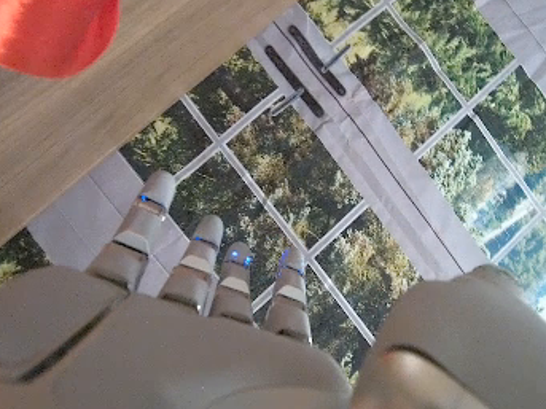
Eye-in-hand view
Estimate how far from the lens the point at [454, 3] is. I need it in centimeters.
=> approx. 57.9 cm
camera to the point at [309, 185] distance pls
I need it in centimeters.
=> approx. 52.3 cm
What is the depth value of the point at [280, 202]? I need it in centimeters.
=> approx. 51.8 cm
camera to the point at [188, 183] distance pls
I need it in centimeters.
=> approx. 51.2 cm
